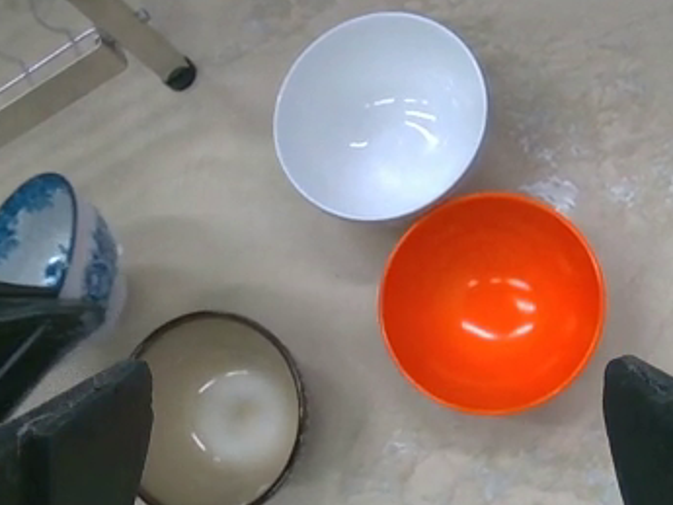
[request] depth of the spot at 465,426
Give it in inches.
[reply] Estimated at 16.6in.
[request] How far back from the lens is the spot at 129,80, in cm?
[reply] Roughly 54.4cm.
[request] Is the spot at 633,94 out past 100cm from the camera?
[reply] nope
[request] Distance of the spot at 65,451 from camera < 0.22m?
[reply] yep
